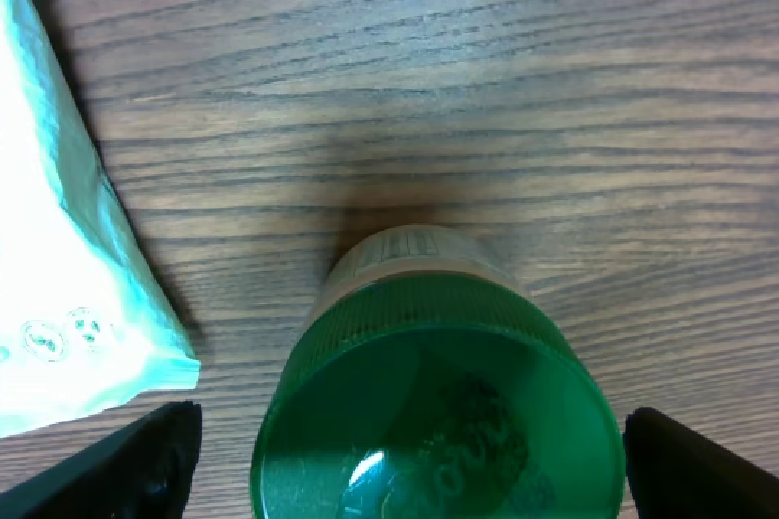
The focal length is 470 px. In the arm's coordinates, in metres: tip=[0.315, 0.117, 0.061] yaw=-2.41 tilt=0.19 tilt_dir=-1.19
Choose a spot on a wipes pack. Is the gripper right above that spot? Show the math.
Wipes pack: pixel (74, 339)
Where the gripper would land: (413, 429)
Error right in the picture ~ -0.099 m
Error up in the picture ~ -0.001 m
Picture right, in the arm's axes = (cos(yaw), sin(yaw)) = (cos(-2.41), sin(-2.41)) = (-0.744, -0.668)
Picture up, in the arm's axes = (-sin(yaw), cos(yaw)) = (0.668, -0.744)
Move = error right * picture right + error up * picture up = -0.099 * (-0.744, -0.668) + (-0.001) * (0.668, -0.744) = (0.073, 0.067) m
Goal = tip + move = (0.315, 0.117) + (0.073, 0.067) = (0.388, 0.184) m
Length of the move = sqrt(0.073**2 + 0.067**2) = 0.099 m
Lined up (within 0.02 m)? 0.099 >= 0.02, so no
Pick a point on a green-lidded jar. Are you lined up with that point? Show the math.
Green-lidded jar: pixel (439, 418)
Where the gripper would land: (413, 429)
Error right in the picture ~ 0.004 m
Error up in the picture ~ 0.013 m
Picture right, in the arm's axes = (cos(yaw), sin(yaw)) = (cos(-2.41), sin(-2.41)) = (-0.744, -0.668)
Picture up, in the arm's axes = (-sin(yaw), cos(yaw)) = (0.668, -0.744)
Move = error right * picture right + error up * picture up = 0.004 * (-0.744, -0.668) + 0.013 * (0.668, -0.744) = (0.006, -0.012) m
Goal = tip + move = (0.315, 0.117) + (0.006, -0.012) = (0.321, 0.105) m
Length of the move = sqrt(0.006**2 + (-0.012)**2) = 0.013 m
Lined up (within 0.02 m)? 0.013 < 0.02, so yes
